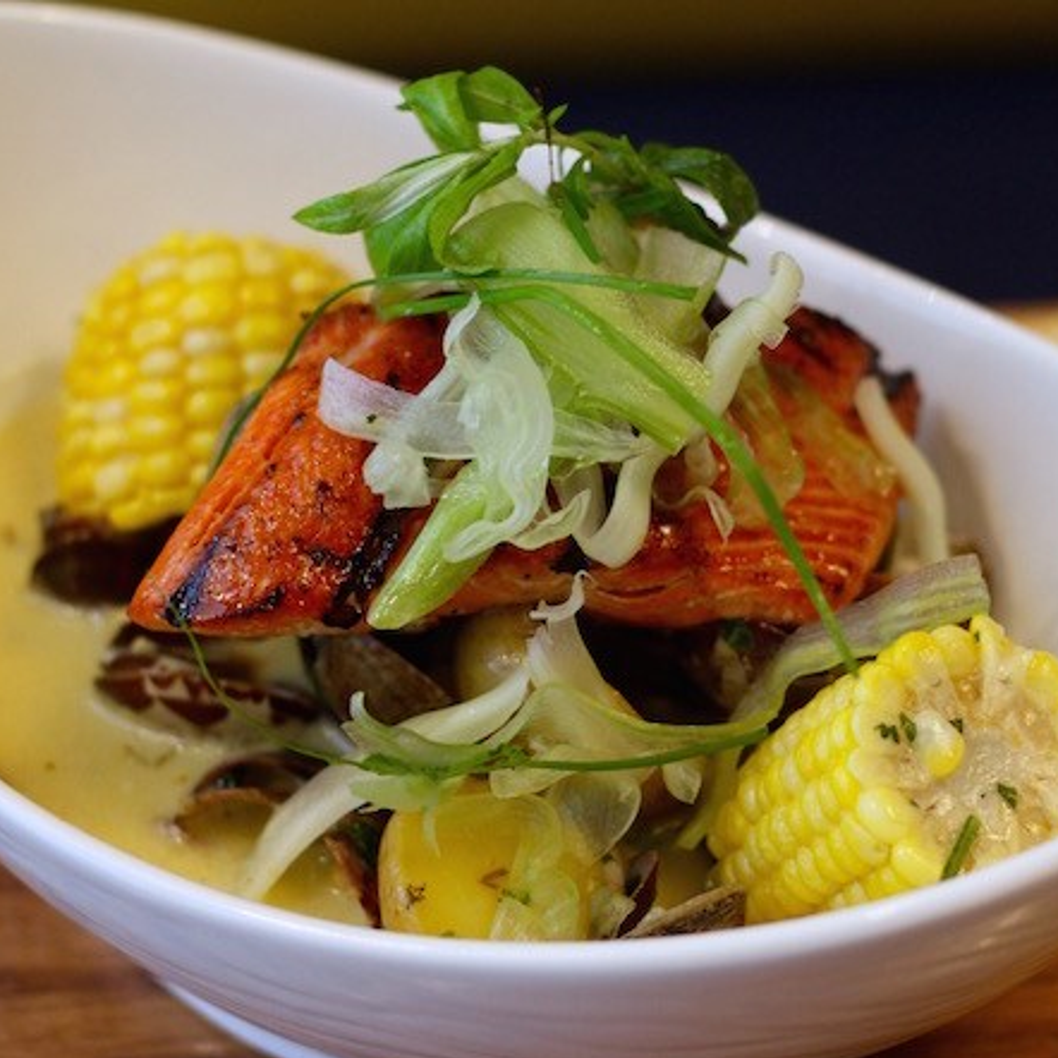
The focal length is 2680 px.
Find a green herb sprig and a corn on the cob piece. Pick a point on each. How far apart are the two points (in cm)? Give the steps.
Green herb sprig: pixel (487, 163), depth ≈ 38.2 cm
Corn on the cob piece: pixel (915, 776), depth ≈ 36.1 cm
Difference across the image ≈ 10.4 cm
Depth difference = 38.2 − 36.1 = 2.1 cm
Distance = √(difference across the image² + depth difference²) = √(10.4² + 2.1²) = 10.6 cm
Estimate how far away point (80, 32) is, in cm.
50.3
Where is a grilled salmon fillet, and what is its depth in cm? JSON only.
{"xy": [345, 537], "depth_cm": 38.2}
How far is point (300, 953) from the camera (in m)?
0.33
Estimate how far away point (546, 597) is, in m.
0.39
